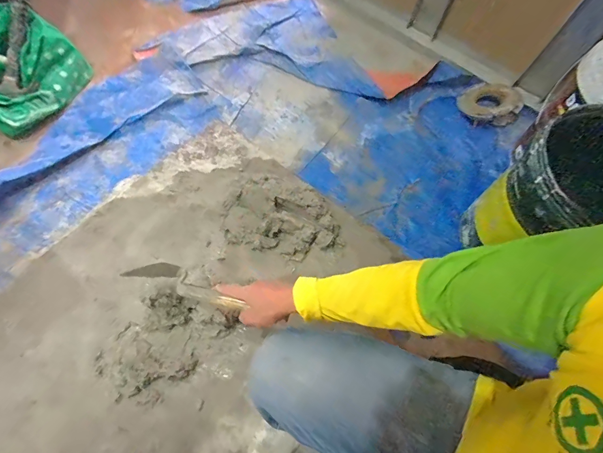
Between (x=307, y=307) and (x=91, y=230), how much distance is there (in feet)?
2.078

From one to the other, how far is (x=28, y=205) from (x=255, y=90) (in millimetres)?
723

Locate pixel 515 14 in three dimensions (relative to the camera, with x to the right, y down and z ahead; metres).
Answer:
(0.557, -0.554, 0.909)

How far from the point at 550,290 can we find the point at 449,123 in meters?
0.888

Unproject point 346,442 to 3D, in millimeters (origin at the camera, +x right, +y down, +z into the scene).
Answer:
(58, 283, 416)

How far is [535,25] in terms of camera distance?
0.931 meters

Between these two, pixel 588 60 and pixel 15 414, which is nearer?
pixel 15 414

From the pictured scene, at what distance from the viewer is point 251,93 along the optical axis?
1043mm

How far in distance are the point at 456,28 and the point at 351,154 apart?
52.5 cm

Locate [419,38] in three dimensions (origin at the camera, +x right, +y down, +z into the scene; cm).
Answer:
(38.8, -62.2, 113.2)

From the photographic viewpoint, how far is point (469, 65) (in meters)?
1.207

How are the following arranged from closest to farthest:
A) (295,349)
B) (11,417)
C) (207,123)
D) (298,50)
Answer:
(295,349) < (11,417) < (207,123) < (298,50)

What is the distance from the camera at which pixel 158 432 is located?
622 millimetres

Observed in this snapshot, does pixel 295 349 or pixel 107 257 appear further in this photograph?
pixel 107 257

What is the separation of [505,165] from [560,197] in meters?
0.463

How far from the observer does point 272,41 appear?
112.5cm

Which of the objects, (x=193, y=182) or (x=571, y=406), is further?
(x=193, y=182)

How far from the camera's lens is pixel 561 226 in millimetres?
587

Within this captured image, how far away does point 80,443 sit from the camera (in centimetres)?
60.9

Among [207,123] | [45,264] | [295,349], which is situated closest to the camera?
[295,349]

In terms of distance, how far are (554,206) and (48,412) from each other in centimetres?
105.9

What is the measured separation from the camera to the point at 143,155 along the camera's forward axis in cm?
91.0

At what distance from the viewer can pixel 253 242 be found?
0.804 metres
